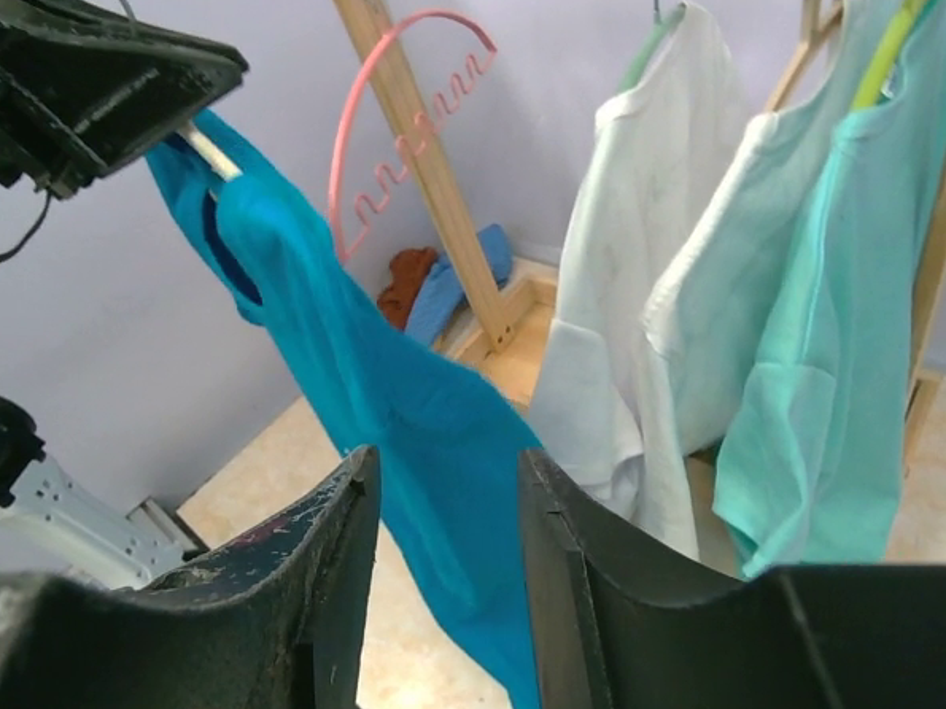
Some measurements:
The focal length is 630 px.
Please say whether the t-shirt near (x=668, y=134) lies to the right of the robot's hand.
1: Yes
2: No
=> 1
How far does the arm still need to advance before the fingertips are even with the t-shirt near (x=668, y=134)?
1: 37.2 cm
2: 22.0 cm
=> 1
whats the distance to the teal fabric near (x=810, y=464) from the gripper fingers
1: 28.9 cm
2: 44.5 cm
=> 1
